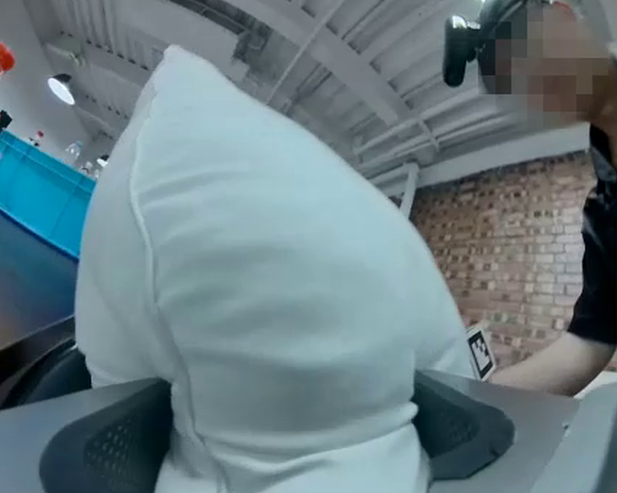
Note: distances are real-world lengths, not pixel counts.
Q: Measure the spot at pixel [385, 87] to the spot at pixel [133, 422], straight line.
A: 2.43 m
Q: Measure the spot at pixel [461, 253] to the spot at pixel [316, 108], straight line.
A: 2.15 m
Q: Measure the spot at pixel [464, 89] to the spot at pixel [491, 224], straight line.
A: 1.24 m
